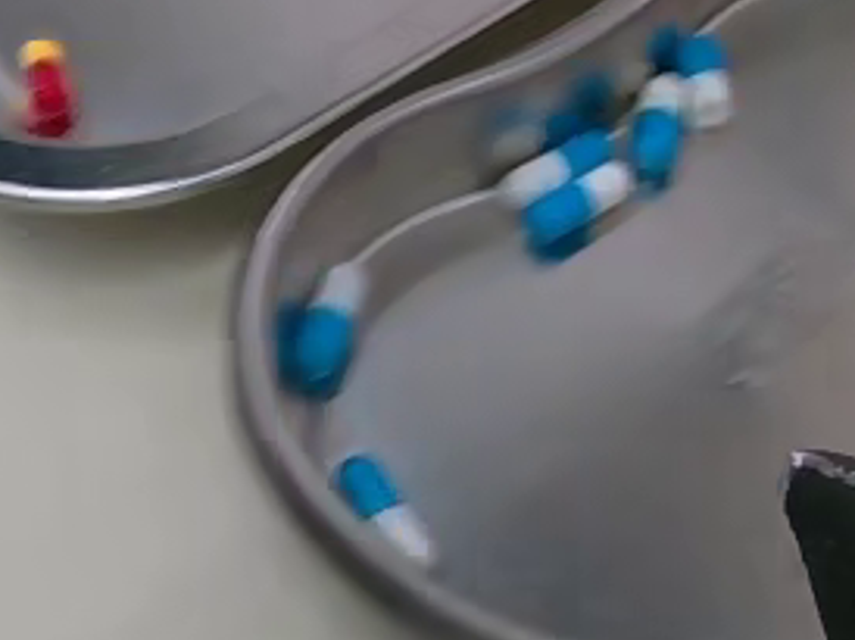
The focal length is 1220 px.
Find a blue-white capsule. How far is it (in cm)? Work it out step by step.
Location: (363, 482)
Edges: (342, 462), (432, 553)
Size in pixels = sqrt((432 - 342)^2 + (553 - 462)^2) = 128 px
Actual size ≈ 1.8 cm
Distance = focal length * actual size / size in pixels = 1220 * 1.8 / 128 = 17.2 cm
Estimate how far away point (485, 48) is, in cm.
20.9
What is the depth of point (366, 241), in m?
0.195
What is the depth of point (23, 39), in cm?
24.4
